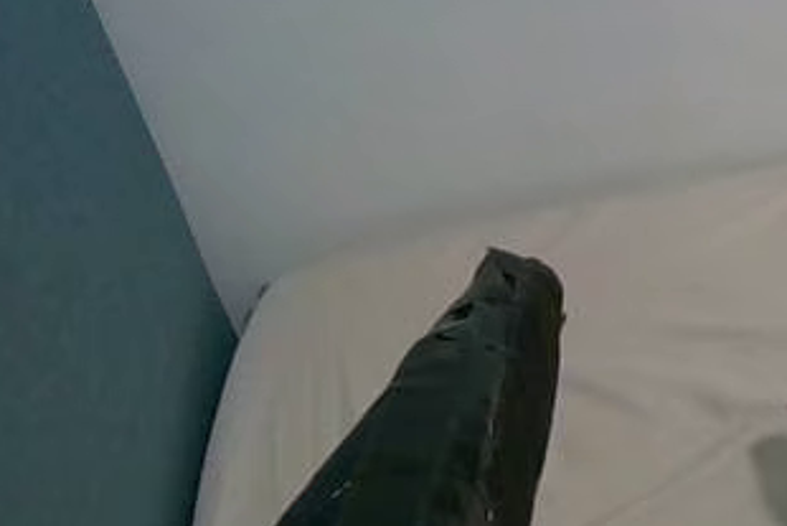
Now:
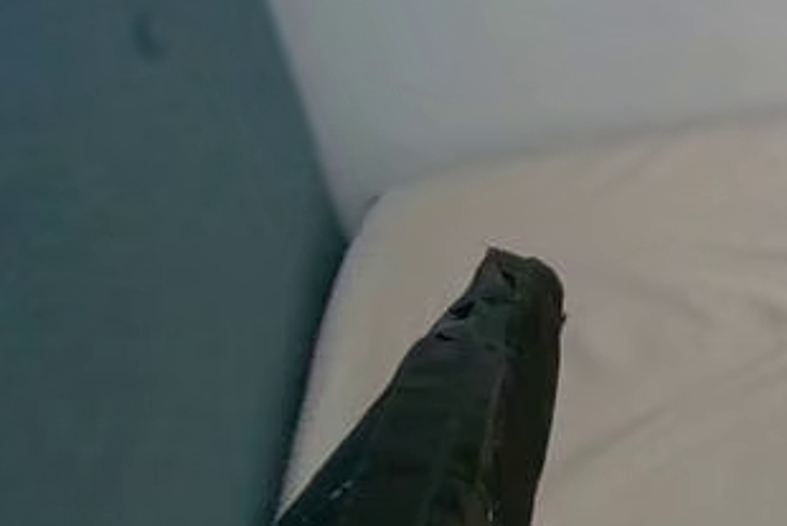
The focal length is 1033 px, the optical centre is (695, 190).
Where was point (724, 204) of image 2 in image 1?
[652, 276]
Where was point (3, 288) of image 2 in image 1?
out of view
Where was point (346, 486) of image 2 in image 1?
on the gripper
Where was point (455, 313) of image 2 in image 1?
on the gripper
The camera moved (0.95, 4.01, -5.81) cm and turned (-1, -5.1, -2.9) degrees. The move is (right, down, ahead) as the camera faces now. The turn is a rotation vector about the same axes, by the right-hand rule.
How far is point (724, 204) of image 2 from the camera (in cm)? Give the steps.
In image 1: (652, 276)
Lens distortion: small
Corrected for the turn = (652, 276) rotated by (1, 5.1, 2.9) degrees = (740, 258)
Disparity in y = 258 - 204 = 54 px
Pixels from centre = 258 - 190 = 68 px
Depth = (focal length * move down - pixels from centre * move ahead) / disparity = (1033 * 4.01 - 68 * (-5.81)) / 54 = (4142.33 - (-395.08)) / 54 = 4537.41 / 54 = 84.0 cm
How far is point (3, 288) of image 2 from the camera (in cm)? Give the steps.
In image 1: out of view, so can't triangulate
Depth by eye ~ 39.0 cm
